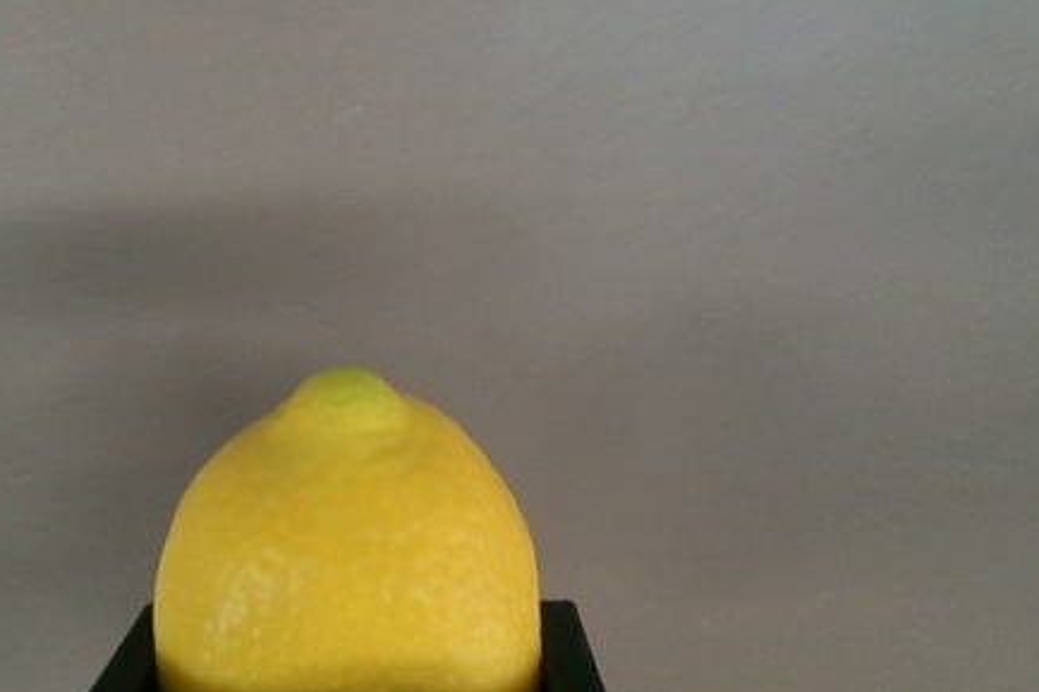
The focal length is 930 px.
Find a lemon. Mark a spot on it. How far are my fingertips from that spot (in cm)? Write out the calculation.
Where the fingertips would meet: pixel (359, 642), depth ~ 16.4 cm
Lemon: pixel (348, 635), depth ~ 11.7 cm
Ahead = object depth - fingertip depth = 11.7 - 16.4 = -4.7 cm
Right of the fingertips ~ 0.2 cm
Down from the fingertips ~ -1.8 cm
Straight-line distance = sqrt(ahead**2 + right**2 + down**2) = sqrt((-4.7)**2 + 0.2**2 + (-1.8)**2) = 5.0 cm
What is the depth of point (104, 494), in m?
0.282
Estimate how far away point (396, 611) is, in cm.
11.9
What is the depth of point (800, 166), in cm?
25.7
